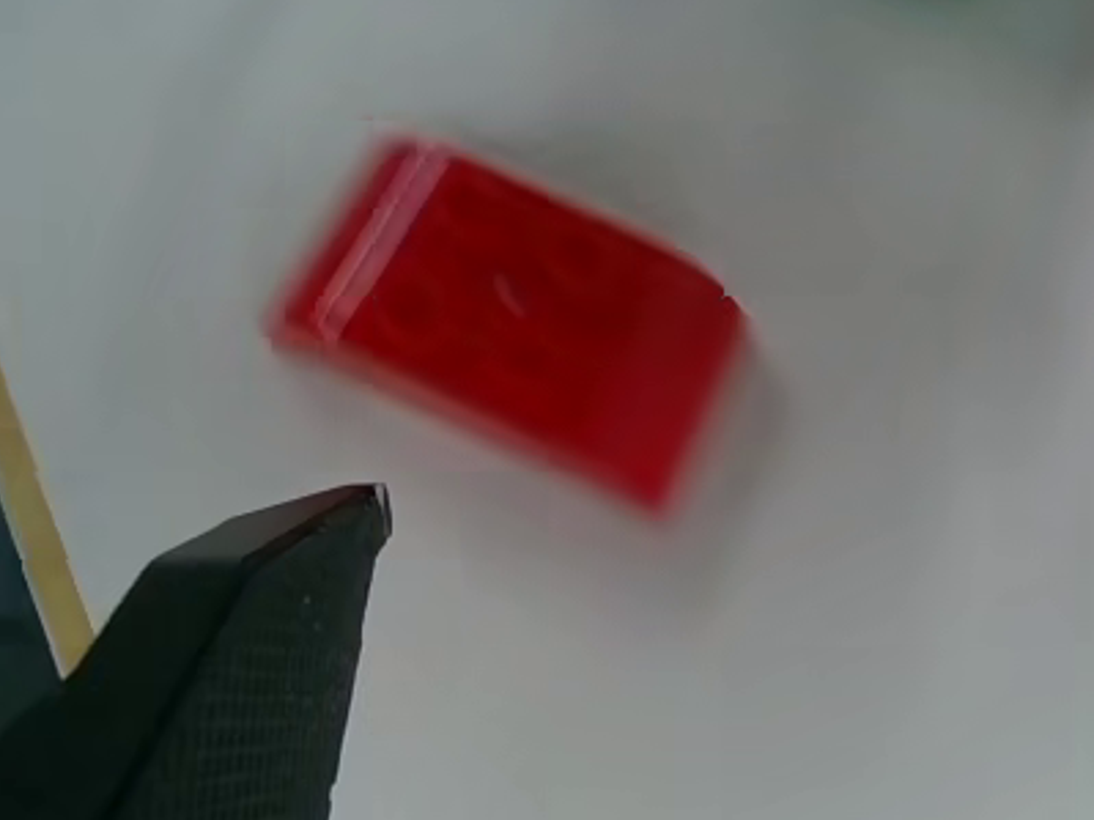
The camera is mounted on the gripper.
> What's the end-to-end length of the red block at (x=464, y=289) in centimeters? Roughly is fine. Reply in plain English.
Looks like 6 centimeters.
> Any idea how wide the red block at (x=464, y=289) is in centimeters? Roughly is fine. Reply in plain English.
Around 3 centimeters across.
